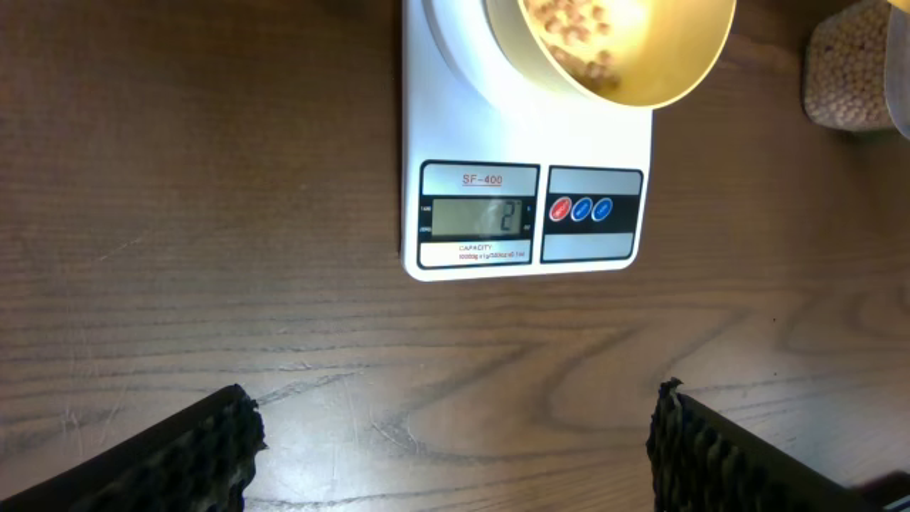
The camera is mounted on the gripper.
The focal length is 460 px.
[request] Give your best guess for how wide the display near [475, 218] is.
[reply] 1.9 cm
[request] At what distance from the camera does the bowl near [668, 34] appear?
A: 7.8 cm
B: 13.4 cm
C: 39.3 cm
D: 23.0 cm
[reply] D: 23.0 cm
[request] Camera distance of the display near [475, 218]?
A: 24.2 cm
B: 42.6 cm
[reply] A: 24.2 cm
